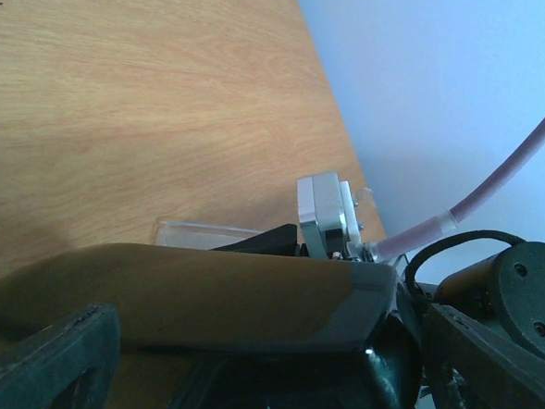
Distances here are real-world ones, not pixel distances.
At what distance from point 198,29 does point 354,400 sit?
412mm

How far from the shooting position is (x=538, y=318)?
6.36 inches

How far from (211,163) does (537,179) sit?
541mm

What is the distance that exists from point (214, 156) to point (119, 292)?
24.6 centimetres

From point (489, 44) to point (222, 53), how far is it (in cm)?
44.4

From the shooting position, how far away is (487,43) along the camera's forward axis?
1.899 feet

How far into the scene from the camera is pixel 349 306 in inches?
3.75

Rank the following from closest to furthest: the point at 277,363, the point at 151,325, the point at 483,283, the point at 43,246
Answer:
the point at 277,363 < the point at 151,325 < the point at 483,283 < the point at 43,246

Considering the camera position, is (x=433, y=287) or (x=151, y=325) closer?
(x=151, y=325)

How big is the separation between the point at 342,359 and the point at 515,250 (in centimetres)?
14.0

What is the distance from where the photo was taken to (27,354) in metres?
0.064

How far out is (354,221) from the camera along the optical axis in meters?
0.180

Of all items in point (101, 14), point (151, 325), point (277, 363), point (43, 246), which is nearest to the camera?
point (277, 363)

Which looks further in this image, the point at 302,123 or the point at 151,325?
the point at 302,123

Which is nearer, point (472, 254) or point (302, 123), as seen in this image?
point (302, 123)

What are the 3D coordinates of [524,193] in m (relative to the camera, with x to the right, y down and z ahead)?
(0.417, -0.018, 0.600)

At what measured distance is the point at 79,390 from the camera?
0.081m

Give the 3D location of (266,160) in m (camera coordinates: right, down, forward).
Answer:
(-0.007, -0.053, 0.437)

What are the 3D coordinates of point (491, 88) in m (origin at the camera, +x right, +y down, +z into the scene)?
(0.359, -0.191, 0.589)

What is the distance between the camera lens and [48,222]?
220 millimetres

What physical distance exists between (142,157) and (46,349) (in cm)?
24.0

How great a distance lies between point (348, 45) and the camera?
0.684 meters

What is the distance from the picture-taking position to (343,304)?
0.096m
